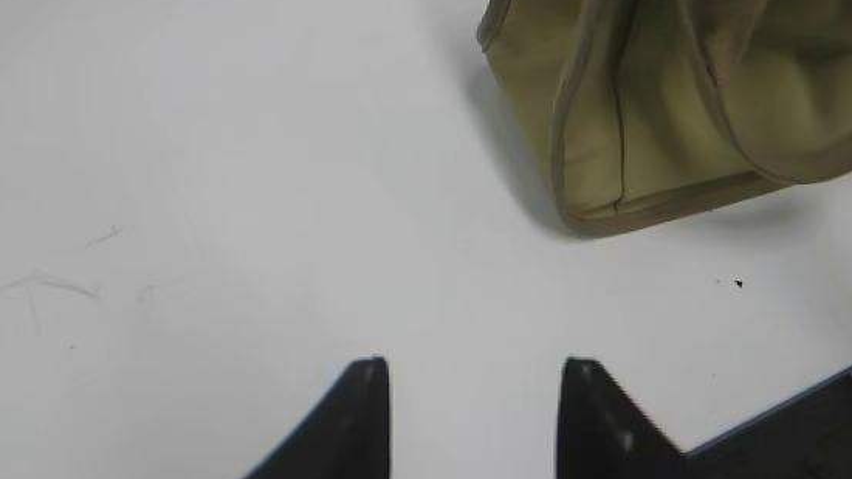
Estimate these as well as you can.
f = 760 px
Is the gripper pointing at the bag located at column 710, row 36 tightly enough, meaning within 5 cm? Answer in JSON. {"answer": false}
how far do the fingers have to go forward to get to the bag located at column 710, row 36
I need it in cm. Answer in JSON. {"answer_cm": 22.8}
